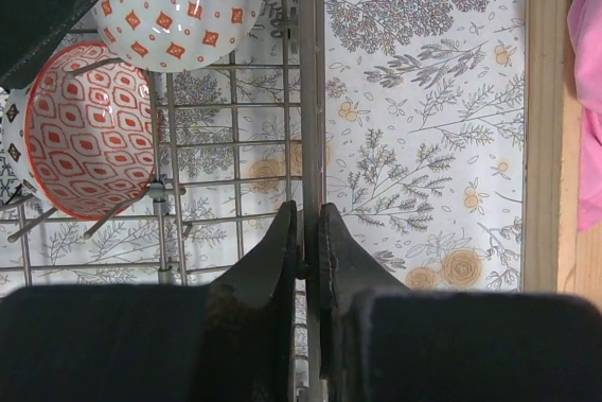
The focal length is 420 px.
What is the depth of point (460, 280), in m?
0.40
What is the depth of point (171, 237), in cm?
36.9
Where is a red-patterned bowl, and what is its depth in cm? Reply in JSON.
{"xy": [89, 142], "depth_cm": 28.9}
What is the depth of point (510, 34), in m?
0.37
